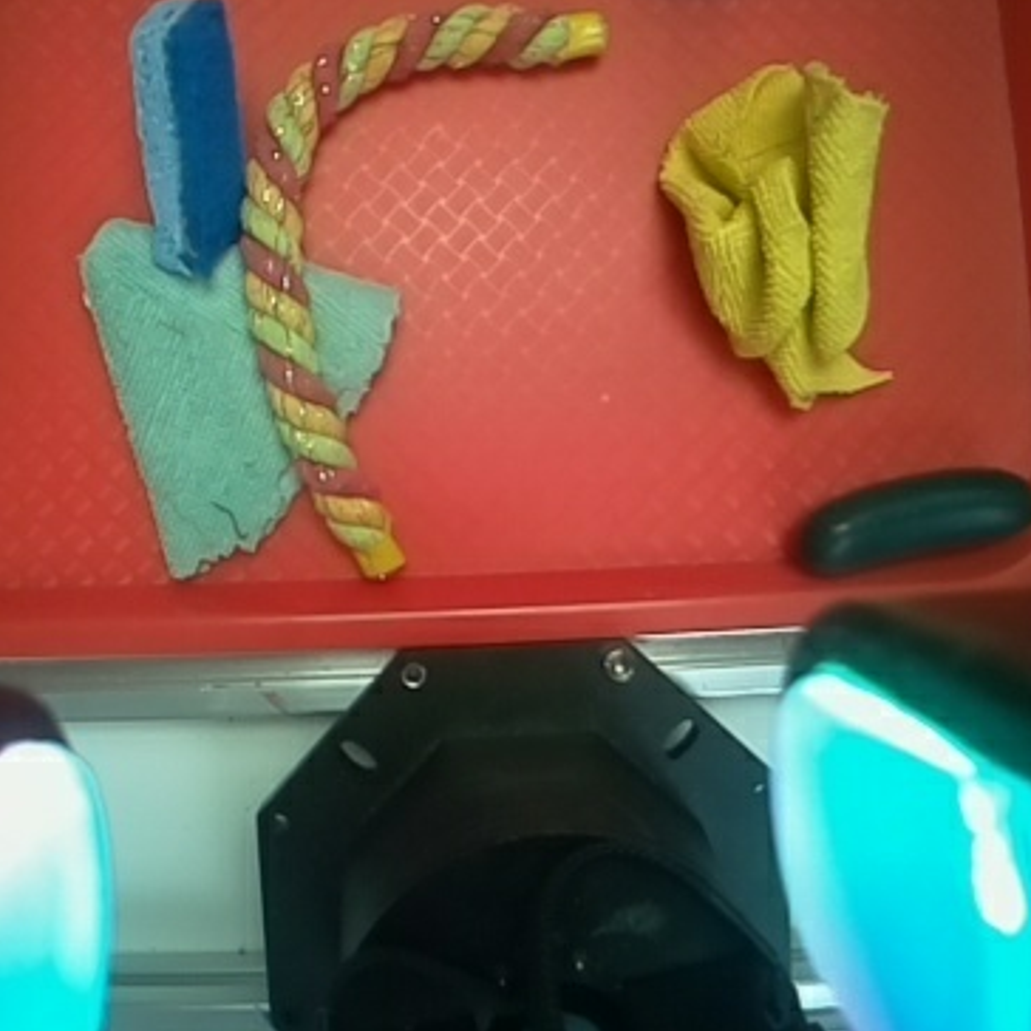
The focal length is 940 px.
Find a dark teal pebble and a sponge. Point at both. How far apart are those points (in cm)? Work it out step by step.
Dark teal pebble: at (916, 519), depth: about 27.1 cm
Sponge: at (188, 123), depth: about 25.2 cm
Gap across the image: about 23.5 cm
Depth gap = 27.1 - 25.2 = 1.9 cm
Total distance = sqrt(gap across the image^2 + depth gap^2) = sqrt(23.5^2 + 1.9^2) = 23.6 cm
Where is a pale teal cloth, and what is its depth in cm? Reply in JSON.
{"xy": [199, 417], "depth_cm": 27.5}
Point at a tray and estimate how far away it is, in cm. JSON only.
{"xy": [440, 599], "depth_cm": 27.2}
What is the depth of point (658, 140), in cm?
29.1
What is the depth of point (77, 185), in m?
0.288
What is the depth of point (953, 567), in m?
0.276
